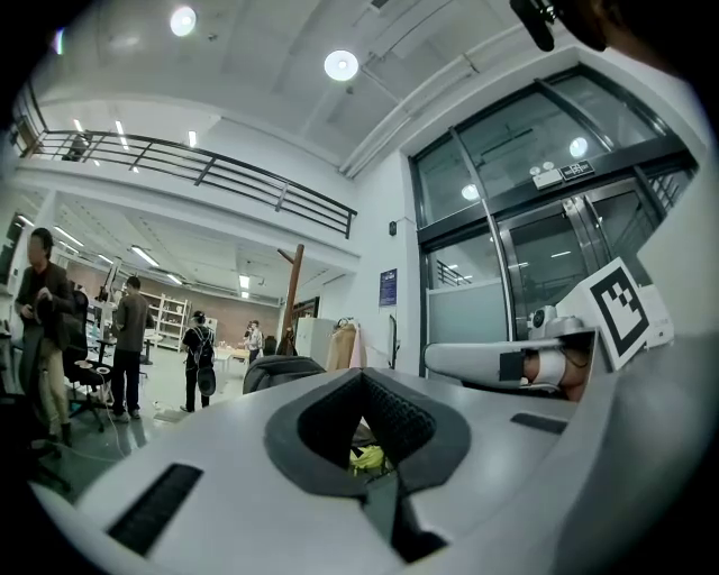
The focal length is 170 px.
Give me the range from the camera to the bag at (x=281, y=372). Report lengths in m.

Roughly 0.50 m from the viewpoint.

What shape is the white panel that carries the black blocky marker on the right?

Square

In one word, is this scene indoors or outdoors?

Indoors

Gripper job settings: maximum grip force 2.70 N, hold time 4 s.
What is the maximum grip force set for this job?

2.70 N

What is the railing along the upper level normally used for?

Keeping people from falling

